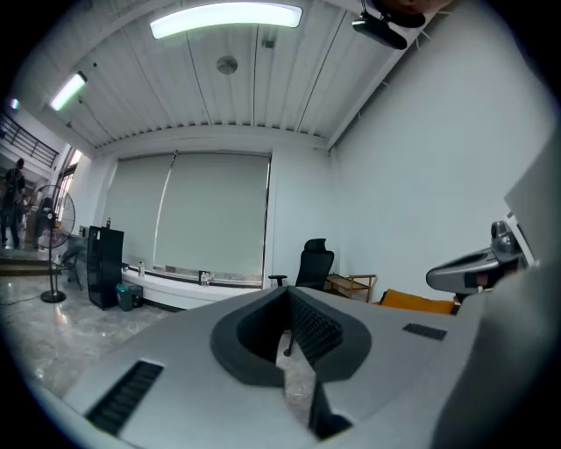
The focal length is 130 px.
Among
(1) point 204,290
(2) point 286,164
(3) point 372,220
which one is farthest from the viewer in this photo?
(2) point 286,164

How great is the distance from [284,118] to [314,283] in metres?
2.195

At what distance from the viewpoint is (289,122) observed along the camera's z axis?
69.03 inches

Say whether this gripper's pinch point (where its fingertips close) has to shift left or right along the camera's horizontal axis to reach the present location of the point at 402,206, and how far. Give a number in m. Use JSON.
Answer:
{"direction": "right", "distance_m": 1.027}

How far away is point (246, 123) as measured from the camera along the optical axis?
1.767m

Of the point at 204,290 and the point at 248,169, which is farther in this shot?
the point at 248,169

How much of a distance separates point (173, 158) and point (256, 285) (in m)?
2.556

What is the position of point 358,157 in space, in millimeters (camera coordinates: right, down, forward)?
(996, -861, 1494)

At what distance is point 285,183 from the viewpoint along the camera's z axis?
1852mm

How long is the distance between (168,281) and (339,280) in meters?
2.293

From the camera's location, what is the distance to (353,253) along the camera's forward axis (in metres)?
1.510

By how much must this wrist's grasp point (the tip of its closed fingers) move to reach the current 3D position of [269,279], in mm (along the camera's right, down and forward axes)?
(-168, 662, 1480)

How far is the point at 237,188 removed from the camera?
6.252ft

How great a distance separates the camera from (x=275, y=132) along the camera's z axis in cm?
187.1

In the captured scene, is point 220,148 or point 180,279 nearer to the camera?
point 180,279

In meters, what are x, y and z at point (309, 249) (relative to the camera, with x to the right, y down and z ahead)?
(0.347, 0.335, 1.616)

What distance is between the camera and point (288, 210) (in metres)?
1.792

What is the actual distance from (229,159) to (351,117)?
1.927m

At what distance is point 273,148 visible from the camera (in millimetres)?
1919

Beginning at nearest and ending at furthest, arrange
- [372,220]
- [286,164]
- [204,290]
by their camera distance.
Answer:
[372,220]
[204,290]
[286,164]

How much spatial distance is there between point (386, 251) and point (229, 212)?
195.1 centimetres

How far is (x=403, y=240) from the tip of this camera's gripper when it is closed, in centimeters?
126.8

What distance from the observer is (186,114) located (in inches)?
55.69

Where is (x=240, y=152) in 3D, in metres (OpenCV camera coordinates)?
(-0.698, -1.191, 2.015)

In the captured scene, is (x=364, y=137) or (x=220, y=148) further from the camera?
(x=220, y=148)

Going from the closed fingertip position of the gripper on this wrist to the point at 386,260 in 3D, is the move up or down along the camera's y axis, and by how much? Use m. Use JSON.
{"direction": "down", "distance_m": 0.305}

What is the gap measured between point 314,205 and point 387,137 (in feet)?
4.067
